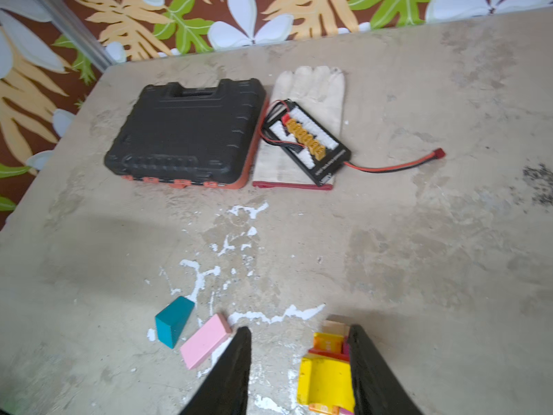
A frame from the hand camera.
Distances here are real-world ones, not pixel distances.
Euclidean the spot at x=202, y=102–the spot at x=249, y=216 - 21.2cm
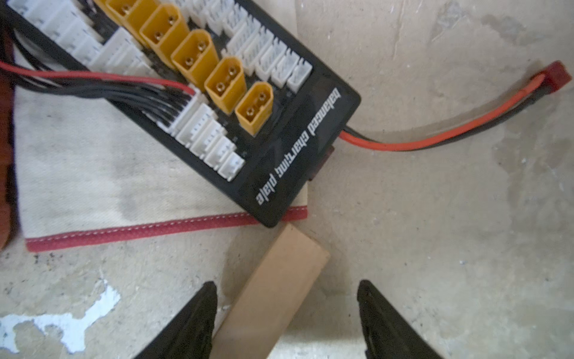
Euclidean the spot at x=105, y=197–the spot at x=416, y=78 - 17.2cm
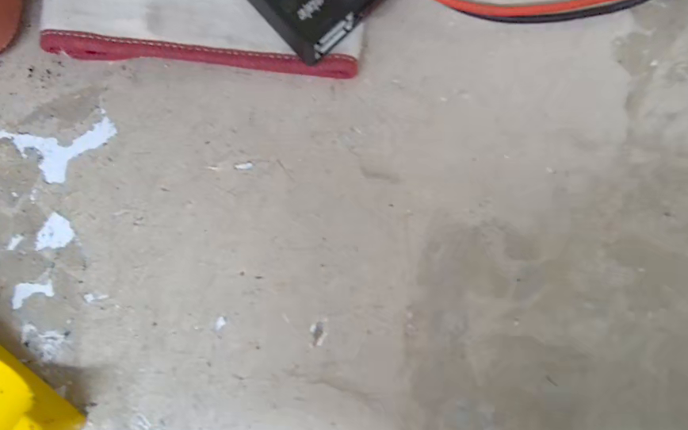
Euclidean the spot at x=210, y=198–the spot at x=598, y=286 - 15.8cm
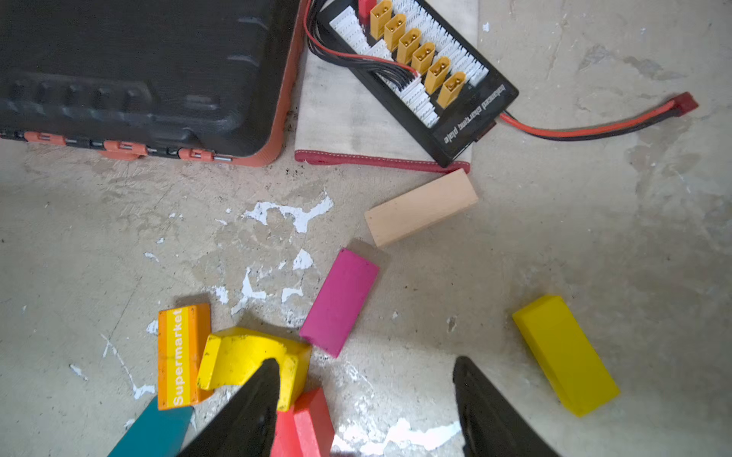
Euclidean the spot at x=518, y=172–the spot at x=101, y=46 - 29.1cm
